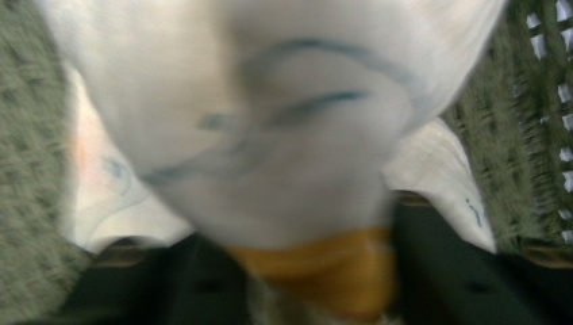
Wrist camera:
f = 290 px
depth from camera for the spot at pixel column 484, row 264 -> Around 0.054 m
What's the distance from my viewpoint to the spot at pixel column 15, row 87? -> Around 0.103 m
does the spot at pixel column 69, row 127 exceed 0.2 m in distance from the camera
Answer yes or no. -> No
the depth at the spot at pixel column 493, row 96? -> Around 0.108 m
